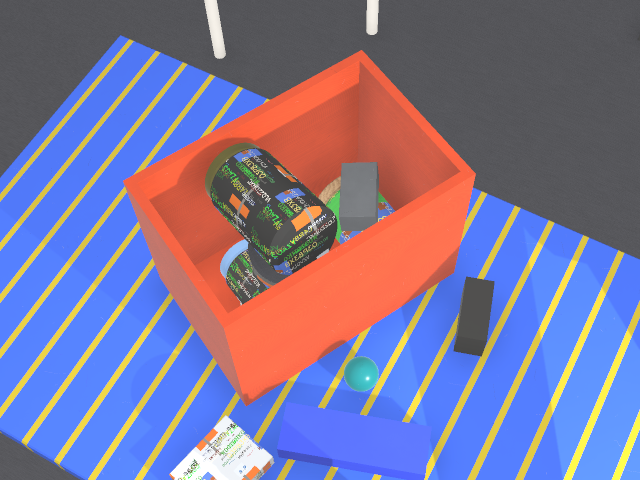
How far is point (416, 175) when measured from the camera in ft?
3.453

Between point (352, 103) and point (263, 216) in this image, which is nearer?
point (263, 216)

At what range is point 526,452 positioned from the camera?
3.372ft

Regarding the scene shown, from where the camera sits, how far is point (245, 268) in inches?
41.73

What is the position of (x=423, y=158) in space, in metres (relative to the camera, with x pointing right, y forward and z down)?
(0.112, 1.011, -0.089)

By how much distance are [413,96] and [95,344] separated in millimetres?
1293

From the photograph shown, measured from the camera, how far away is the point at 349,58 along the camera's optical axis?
1.024 m

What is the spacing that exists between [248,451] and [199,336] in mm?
162

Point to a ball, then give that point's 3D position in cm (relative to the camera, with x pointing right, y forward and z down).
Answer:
(361, 373), at (4.6, 103.7, 14.9)

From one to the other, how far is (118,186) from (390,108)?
0.398 m

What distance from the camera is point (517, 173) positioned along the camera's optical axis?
209.4 cm

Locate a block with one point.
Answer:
(354, 442)

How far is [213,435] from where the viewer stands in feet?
3.345

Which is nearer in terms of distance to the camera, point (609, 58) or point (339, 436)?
point (339, 436)

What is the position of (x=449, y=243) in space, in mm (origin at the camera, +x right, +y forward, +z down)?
(146, 1053, 4)

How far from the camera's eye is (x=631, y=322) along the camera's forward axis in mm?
1100

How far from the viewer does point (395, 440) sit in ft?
3.302

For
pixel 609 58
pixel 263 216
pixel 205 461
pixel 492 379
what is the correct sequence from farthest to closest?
pixel 609 58 > pixel 492 379 > pixel 205 461 > pixel 263 216

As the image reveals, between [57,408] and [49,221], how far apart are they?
0.830ft
